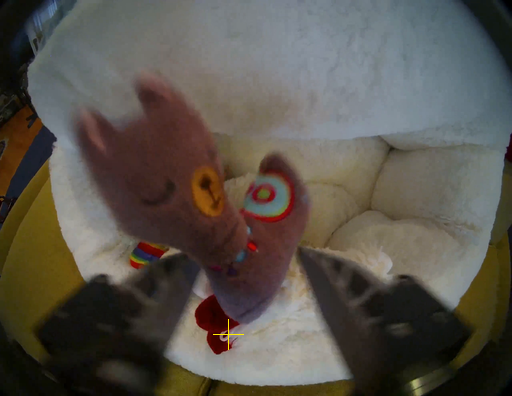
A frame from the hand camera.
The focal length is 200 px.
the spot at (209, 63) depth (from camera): 7.9 centimeters
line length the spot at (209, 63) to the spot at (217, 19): 1.9 centimeters
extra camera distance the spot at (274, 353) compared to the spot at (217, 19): 8.0 centimeters
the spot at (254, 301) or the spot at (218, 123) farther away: the spot at (218, 123)
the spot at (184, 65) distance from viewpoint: 8.0 centimeters
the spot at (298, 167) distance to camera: 25.4 centimeters
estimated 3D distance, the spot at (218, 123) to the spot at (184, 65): 4.8 centimeters
